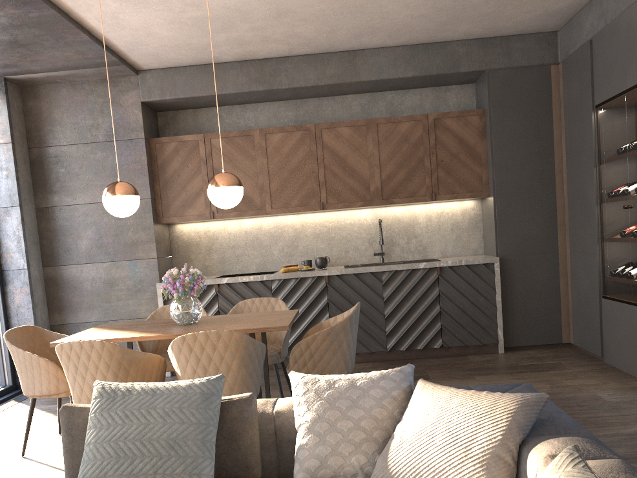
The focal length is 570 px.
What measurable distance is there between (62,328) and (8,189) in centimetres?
146

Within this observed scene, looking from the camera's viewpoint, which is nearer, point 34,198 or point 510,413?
point 510,413

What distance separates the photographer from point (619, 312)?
4583 mm

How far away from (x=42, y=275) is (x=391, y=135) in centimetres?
382

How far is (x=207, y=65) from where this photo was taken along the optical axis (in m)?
5.77

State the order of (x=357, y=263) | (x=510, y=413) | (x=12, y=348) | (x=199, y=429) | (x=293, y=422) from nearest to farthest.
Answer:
(x=510, y=413), (x=199, y=429), (x=293, y=422), (x=12, y=348), (x=357, y=263)

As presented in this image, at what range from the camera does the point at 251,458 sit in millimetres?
2137

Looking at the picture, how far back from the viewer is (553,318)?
560 centimetres

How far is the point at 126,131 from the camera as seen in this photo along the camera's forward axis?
19.1ft

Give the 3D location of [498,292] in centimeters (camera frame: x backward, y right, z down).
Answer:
(-554, 176, 52)

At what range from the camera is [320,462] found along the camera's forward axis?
1.99 m

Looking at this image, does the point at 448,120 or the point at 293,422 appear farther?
the point at 448,120

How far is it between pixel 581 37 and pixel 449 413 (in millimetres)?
4379

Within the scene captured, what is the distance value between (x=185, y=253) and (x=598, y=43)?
440 centimetres

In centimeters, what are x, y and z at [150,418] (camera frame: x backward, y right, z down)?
(-203, -61, 65)

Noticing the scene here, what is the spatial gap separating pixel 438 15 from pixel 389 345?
9.87 ft

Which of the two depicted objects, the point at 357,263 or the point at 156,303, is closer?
the point at 156,303

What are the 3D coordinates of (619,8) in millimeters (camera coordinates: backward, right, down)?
(-4431, 2256, -1722)

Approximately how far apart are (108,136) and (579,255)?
4703 millimetres

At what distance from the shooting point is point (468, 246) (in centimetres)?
614

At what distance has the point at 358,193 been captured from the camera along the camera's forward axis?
19.2 feet

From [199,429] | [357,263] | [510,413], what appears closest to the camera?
[510,413]

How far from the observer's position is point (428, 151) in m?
5.81
